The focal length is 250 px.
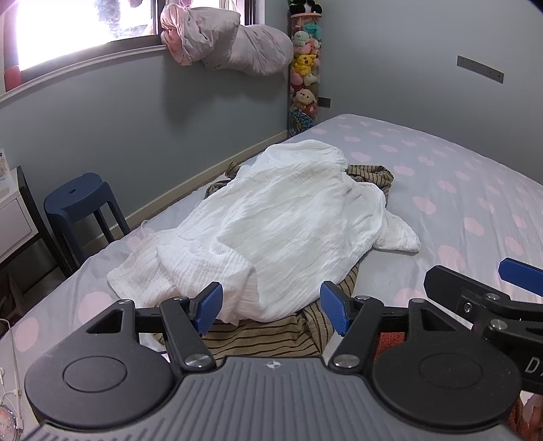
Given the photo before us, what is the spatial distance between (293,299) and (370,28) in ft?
7.433

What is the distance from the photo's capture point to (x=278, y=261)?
14.98 inches

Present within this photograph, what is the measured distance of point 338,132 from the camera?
1027 mm

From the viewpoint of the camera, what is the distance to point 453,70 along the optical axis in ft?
4.458

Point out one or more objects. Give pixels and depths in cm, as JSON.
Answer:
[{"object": "bed", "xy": [458, 190], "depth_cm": 66.3}, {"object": "crumpled white muslin garment", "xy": [278, 234], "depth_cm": 41.9}, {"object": "dark blue stool", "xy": [80, 200], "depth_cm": 68.6}]

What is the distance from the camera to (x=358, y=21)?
1.550m

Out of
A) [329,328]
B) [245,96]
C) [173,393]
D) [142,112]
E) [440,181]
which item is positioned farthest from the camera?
[245,96]

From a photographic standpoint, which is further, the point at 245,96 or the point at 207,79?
the point at 245,96

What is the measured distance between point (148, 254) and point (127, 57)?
1.108 meters

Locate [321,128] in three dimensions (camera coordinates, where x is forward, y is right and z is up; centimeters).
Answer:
(106.9, 21.2, 43.5)

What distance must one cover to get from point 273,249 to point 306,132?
78.2cm

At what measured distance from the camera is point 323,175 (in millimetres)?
536

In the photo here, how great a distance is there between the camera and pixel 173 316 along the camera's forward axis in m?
0.084

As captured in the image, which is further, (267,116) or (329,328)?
(267,116)

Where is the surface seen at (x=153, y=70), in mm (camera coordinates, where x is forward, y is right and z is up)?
(1034, -630, 810)

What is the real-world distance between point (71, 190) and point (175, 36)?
2.920ft

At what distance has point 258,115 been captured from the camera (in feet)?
6.299

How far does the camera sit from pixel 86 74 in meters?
0.744
